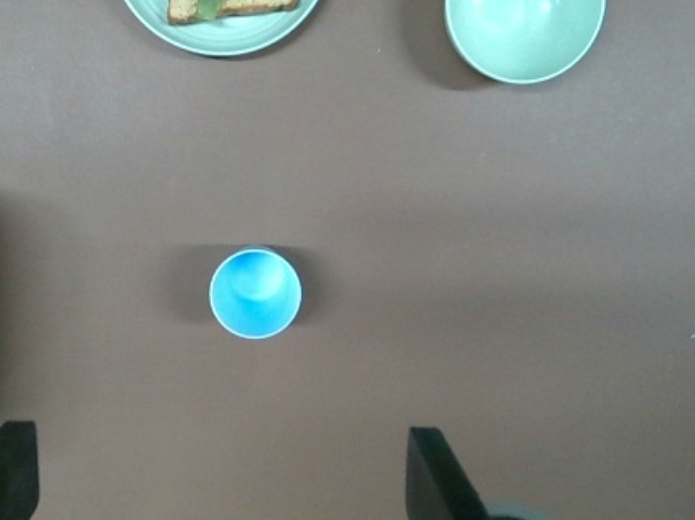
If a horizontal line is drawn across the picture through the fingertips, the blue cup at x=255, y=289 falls above it.
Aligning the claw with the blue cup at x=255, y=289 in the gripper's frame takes 2 millimeters to the right and 38 millimeters down.
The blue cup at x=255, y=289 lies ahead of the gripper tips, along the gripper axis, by 435 millimeters.
